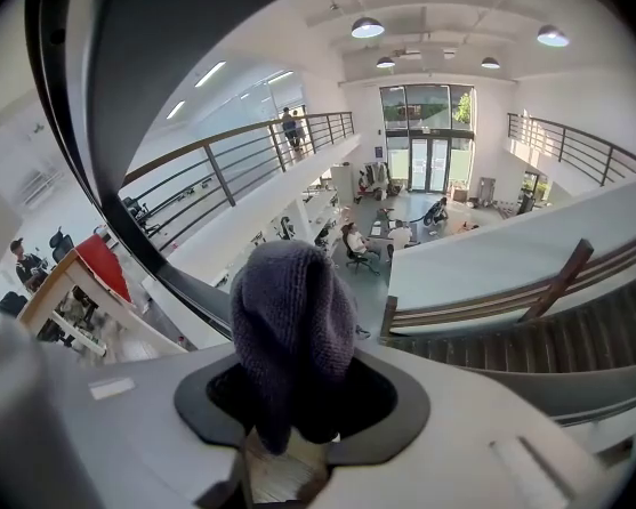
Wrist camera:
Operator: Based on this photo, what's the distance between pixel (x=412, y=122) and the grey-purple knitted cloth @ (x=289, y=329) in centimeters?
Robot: 592 cm
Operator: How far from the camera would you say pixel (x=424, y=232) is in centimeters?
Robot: 375 cm
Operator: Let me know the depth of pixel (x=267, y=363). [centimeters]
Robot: 8 cm
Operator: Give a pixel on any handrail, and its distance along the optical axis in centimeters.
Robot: (x=211, y=142), 122 cm
